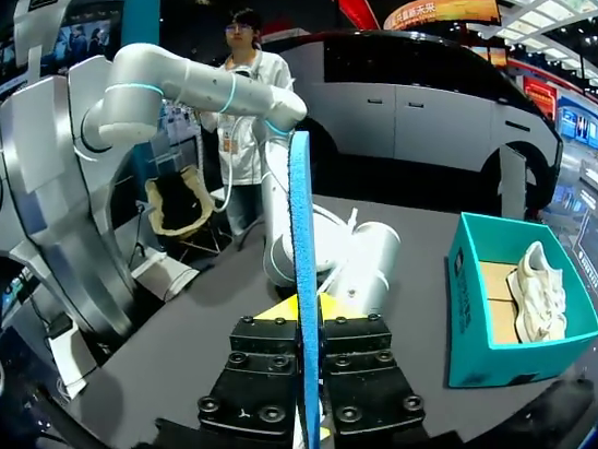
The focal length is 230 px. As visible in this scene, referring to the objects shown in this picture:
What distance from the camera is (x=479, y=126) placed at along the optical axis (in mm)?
1616

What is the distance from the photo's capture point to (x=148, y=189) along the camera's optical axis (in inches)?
68.19

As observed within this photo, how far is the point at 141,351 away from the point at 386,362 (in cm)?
52.2

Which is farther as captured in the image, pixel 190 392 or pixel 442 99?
pixel 442 99

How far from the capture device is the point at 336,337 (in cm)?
8.0

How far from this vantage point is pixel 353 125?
2257 mm

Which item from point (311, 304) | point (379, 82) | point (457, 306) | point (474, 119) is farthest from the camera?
point (379, 82)

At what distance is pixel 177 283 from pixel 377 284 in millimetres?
834

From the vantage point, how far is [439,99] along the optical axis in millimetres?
1702

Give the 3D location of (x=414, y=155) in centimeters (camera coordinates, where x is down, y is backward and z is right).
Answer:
(-71.0, -212.9, 120.0)

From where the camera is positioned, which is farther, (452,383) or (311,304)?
(452,383)

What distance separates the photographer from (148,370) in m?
0.319

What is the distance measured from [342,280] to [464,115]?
7.596 feet

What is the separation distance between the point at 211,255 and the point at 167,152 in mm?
1113

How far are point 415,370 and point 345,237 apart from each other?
27.5cm

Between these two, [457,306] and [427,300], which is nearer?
[457,306]

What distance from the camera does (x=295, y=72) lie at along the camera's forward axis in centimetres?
222.6

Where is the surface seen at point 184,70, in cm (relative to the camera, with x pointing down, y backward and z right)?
(-27.9, -32.0, -21.6)

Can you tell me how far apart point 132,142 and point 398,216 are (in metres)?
0.782

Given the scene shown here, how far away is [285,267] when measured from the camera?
39.5 cm

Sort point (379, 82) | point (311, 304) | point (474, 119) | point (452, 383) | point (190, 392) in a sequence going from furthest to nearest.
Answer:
point (379, 82), point (474, 119), point (190, 392), point (452, 383), point (311, 304)

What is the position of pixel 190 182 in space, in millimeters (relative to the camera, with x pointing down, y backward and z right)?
(-371, -1953, -1008)

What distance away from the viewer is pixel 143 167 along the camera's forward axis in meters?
1.773
